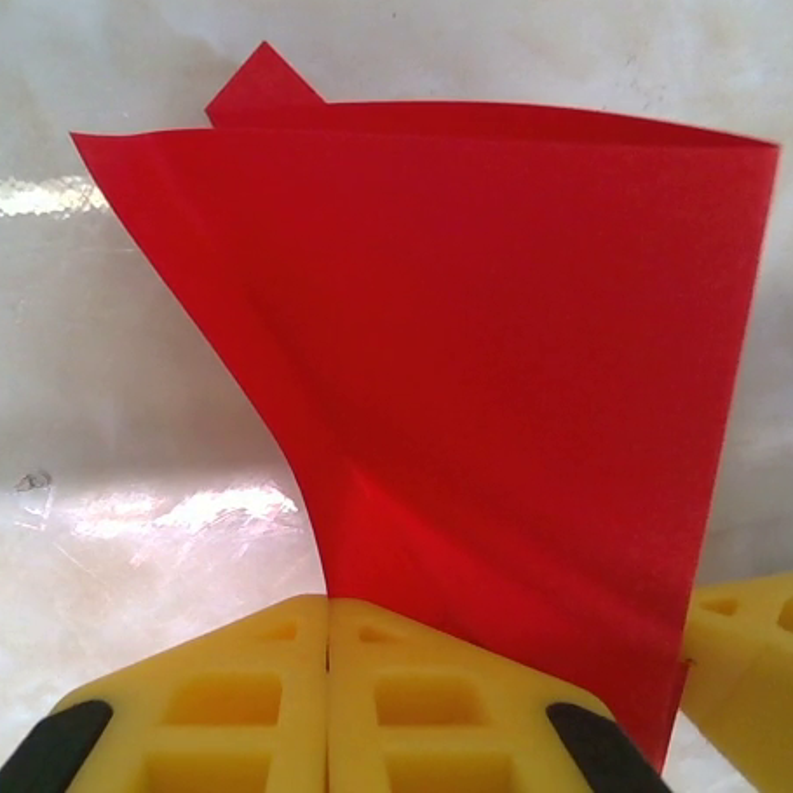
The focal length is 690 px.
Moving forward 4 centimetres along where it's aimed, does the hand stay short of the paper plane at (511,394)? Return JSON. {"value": false}
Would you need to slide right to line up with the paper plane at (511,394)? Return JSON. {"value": true}
